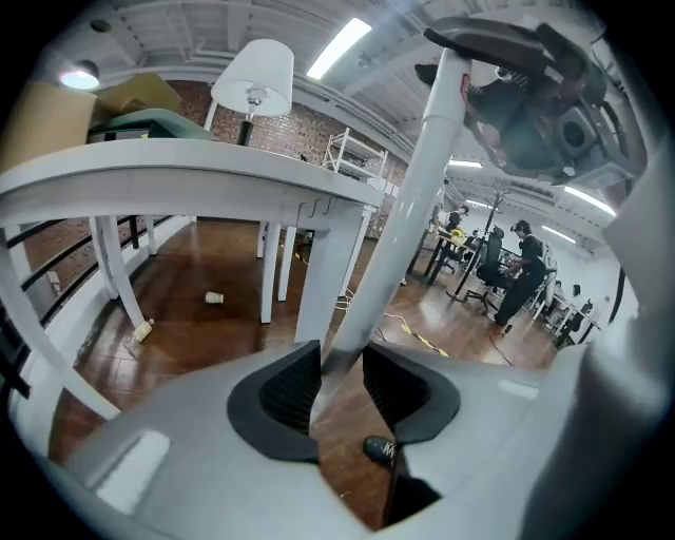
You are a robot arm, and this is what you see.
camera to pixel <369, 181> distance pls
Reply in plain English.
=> The z-distance from the camera to pixel <369, 181> is 327.4 cm.
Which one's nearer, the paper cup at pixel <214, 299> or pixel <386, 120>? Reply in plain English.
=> In this photo, of the paper cup at pixel <214, 299> and pixel <386, 120>, the one closer to the camera is the paper cup at pixel <214, 299>.
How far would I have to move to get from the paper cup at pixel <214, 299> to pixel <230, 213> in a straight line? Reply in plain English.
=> Straight-line distance, the paper cup at pixel <214, 299> to pixel <230, 213>: 96.2 cm.
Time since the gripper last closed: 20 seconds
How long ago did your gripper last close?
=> It last closed 20 seconds ago.
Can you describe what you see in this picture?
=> My gripper is holding a pale pole beside a white table with a lamp and boxes on it, in a large room with a wooden floor where people are at desks in the background.
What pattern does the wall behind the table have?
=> It has a brick pattern.
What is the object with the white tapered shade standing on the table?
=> It is a table lamp.
